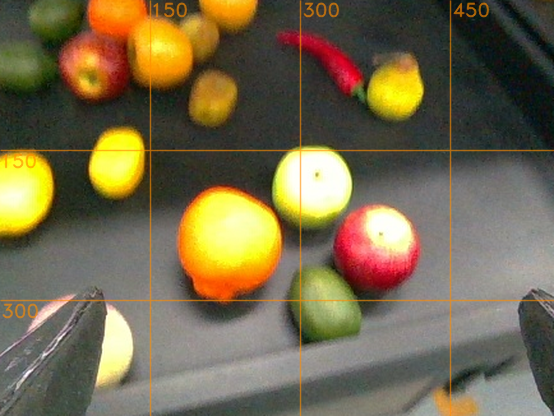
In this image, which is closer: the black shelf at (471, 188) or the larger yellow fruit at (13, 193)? The larger yellow fruit
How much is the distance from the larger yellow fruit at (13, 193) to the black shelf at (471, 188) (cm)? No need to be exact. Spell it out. Fifty-one centimetres
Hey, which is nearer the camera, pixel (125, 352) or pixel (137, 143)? Pixel (125, 352)
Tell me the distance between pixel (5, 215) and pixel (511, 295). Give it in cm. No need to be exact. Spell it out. Fifty-two centimetres
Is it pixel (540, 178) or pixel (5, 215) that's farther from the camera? Pixel (540, 178)
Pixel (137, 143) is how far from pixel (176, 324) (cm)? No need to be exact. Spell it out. Twenty centimetres
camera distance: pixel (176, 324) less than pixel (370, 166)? Yes
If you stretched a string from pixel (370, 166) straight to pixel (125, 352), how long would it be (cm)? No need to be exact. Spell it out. Thirty-six centimetres
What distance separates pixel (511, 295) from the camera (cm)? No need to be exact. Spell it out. Fifty-five centimetres
